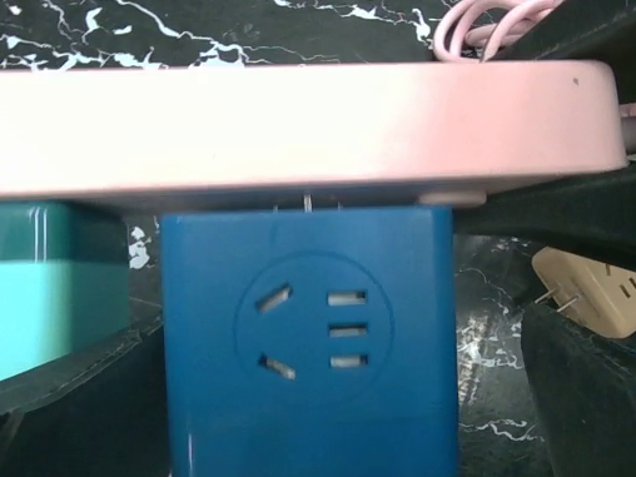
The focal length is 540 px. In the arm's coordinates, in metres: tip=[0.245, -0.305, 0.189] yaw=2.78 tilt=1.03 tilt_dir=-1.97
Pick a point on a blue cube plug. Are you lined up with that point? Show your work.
Blue cube plug: pixel (309, 309)
Going straight down, the gripper lands at: (359, 313)
Gap right in the picture ~ -0.013 m
Gap up in the picture ~ -0.001 m
Picture right, in the arm's axes = (cos(yaw), sin(yaw)) = (cos(2.78), sin(2.78)) = (-0.935, 0.354)
Picture up, in the arm's axes = (-sin(yaw), cos(yaw)) = (-0.354, -0.935)
Move = gap right * picture right + gap up * picture up = -0.013 * (-0.935, 0.354) + (-0.001) * (-0.354, -0.935) = (0.013, -0.004) m
Target = tip + move = (0.245, -0.305) + (0.013, -0.004) = (0.258, -0.309) m
Length of the move = sqrt(0.013**2 + (-0.004)**2) = 0.014 m
Lined up (within 0.02 m)? 0.014 < 0.02, so yes
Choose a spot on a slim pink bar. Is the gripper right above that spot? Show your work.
Slim pink bar: pixel (180, 138)
Going straight down, the gripper lands at: (359, 313)
Gap right in the picture ~ -0.038 m
Gap up in the picture ~ 0.034 m
Picture right, in the arm's axes = (cos(yaw), sin(yaw)) = (cos(2.78), sin(2.78)) = (-0.935, 0.354)
Picture up, in the arm's axes = (-sin(yaw), cos(yaw)) = (-0.354, -0.935)
Move = gap right * picture right + gap up * picture up = -0.038 * (-0.935, 0.354) + 0.034 * (-0.354, -0.935) = (0.023, -0.045) m
Target = tip + move = (0.245, -0.305) + (0.023, -0.045) = (0.268, -0.350) m
Length of the move = sqrt(0.023**2 + (-0.045)**2) = 0.051 m
Lined up (within 0.02 m)? 0.051 >= 0.02, so no
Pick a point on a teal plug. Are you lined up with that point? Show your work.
Teal plug: pixel (33, 269)
Going straight down, the gripper lands at: (359, 313)
Gap right in the picture ~ -0.065 m
Gap up in the picture ~ 0.006 m
Picture right, in the arm's axes = (cos(yaw), sin(yaw)) = (cos(2.78), sin(2.78)) = (-0.935, 0.354)
Picture up, in the arm's axes = (-sin(yaw), cos(yaw)) = (-0.354, -0.935)
Move = gap right * picture right + gap up * picture up = -0.065 * (-0.935, 0.354) + 0.006 * (-0.354, -0.935) = (0.059, -0.029) m
Target = tip + move = (0.245, -0.305) + (0.059, -0.029) = (0.304, -0.334) m
Length of the move = sqrt(0.059**2 + (-0.029)**2) = 0.066 m
Lined up (within 0.02 m)? 0.066 >= 0.02, so no
